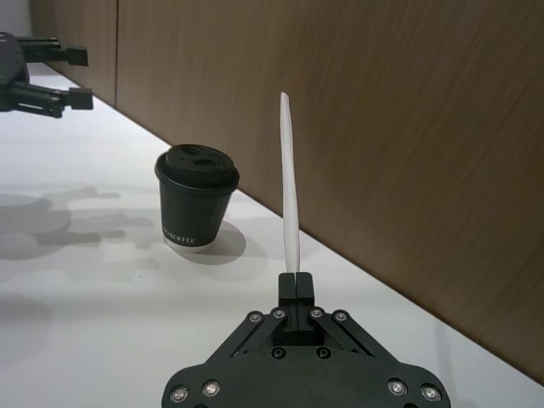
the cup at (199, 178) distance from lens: 331 mm.
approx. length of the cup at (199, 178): 117 mm.
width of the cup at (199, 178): 78 mm.
